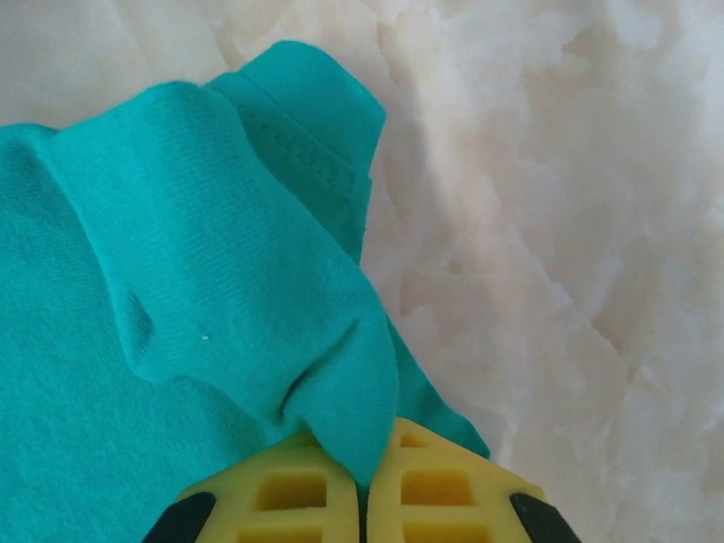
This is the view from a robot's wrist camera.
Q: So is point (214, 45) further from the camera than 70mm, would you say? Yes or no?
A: yes
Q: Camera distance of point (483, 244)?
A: 145mm
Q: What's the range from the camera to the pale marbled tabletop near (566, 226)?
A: 153mm
